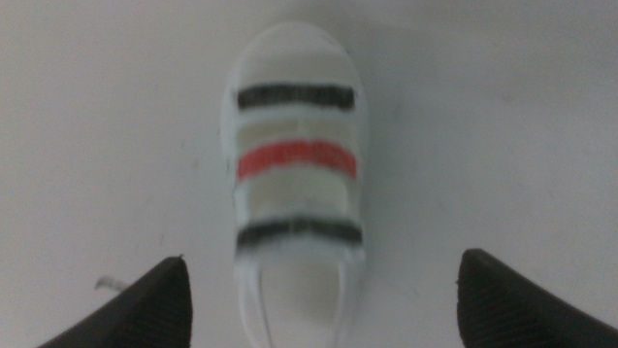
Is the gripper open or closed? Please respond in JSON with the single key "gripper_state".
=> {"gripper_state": "open"}
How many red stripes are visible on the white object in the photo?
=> One red stripe
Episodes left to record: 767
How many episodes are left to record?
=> There are 767 episodes left to record.
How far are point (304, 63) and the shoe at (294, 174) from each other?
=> Looks like 43mm.
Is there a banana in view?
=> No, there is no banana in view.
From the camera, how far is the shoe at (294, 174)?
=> I'd estimate 148mm.
